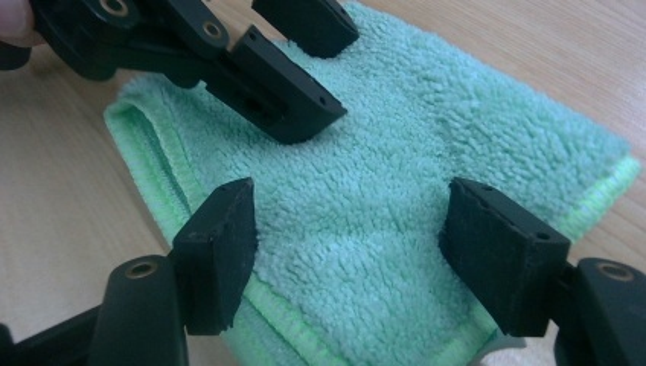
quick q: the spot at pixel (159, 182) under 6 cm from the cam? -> nope
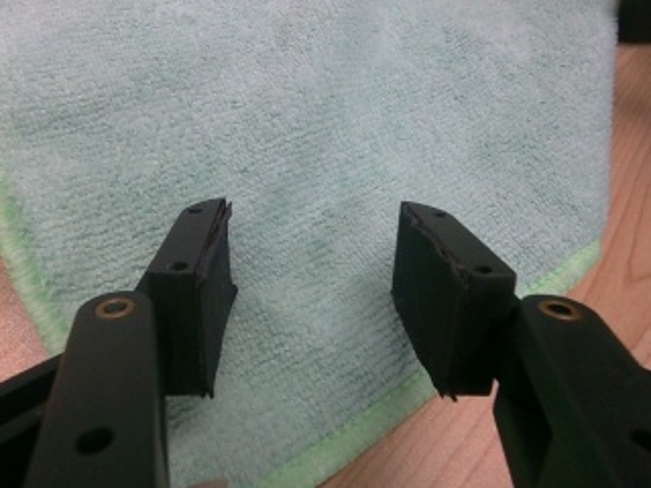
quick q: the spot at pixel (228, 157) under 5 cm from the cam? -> nope
